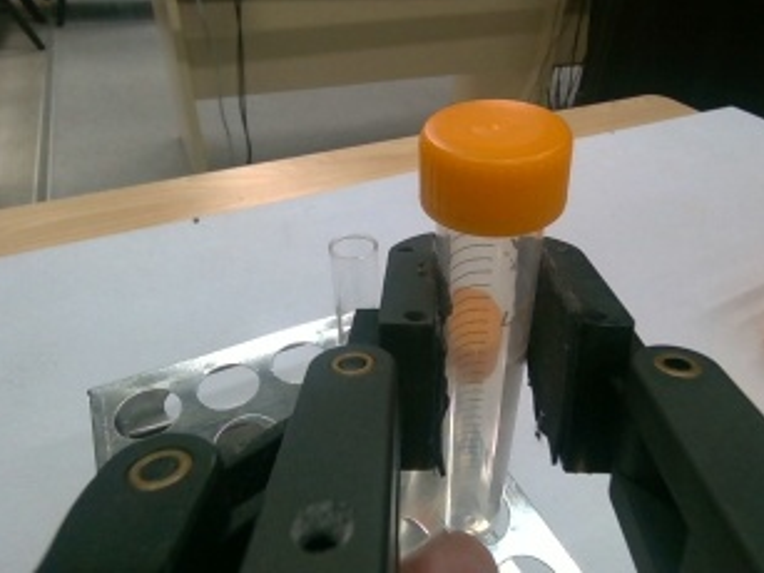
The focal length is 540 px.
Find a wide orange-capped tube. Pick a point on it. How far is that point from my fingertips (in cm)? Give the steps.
Where the fingertips would meet: at (473, 283), depth ~ 11.2 cm
Wide orange-capped tube: at (493, 143), depth ~ 7.5 cm
Forward = object depth - fingertip depth = 7.5 - 11.2 = -3.7 cm
Right of the fingertips ~ 0.0 cm
Down from the fingertips ~ -2.0 cm
Total distance = sqrt(forward**2 + right**2 + down**2) = sqrt((-3.7)**2 + 0.0**2 + (-2.0)**2) = 4.2 cm
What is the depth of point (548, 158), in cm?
7.3
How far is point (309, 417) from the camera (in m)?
0.064
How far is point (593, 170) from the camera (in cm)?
47.0
